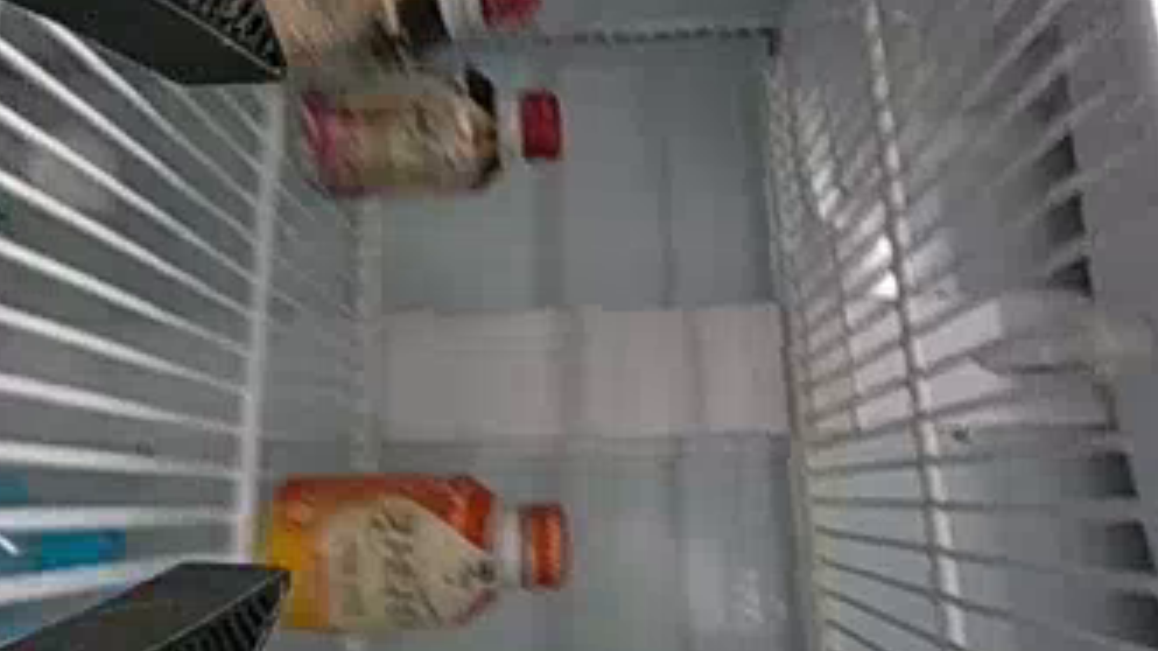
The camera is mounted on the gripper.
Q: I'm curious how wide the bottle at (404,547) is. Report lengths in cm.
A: 6.2 cm.
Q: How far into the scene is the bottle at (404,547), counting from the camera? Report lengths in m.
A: 0.309 m.
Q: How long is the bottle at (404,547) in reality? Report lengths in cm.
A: 12.6 cm.
